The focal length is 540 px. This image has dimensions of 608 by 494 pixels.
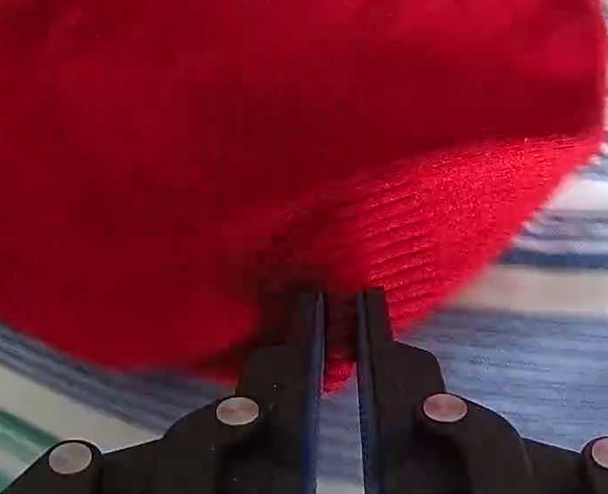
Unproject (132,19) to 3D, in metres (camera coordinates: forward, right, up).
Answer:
(0.179, -0.065, 0.081)

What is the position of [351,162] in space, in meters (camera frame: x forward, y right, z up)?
(0.138, 0.012, 0.022)

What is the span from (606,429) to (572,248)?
0.049m

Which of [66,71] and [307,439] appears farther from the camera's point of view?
[66,71]

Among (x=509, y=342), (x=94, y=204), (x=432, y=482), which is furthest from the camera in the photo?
(x=94, y=204)

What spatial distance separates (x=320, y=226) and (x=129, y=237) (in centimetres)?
5.7

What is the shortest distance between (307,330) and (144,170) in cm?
8.1

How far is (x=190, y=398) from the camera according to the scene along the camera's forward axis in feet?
0.460

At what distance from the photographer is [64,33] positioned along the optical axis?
18.3 centimetres

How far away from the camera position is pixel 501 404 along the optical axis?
0.404ft

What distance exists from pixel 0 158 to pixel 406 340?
0.502ft

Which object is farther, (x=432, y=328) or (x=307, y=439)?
(x=432, y=328)

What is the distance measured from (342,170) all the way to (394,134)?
0.017 meters

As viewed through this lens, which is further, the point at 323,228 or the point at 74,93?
the point at 74,93

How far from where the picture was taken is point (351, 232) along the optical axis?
0.130 metres

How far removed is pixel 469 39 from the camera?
0.147 metres

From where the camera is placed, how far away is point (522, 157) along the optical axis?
124mm

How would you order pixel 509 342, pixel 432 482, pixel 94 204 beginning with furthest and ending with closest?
1. pixel 94 204
2. pixel 509 342
3. pixel 432 482

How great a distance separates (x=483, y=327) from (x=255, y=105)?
0.292 feet

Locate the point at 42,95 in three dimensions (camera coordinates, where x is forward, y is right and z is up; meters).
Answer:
(0.177, -0.098, 0.053)

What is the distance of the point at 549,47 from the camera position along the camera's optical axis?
141 mm

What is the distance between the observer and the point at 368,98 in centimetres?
14.3

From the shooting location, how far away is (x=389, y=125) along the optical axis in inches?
5.48
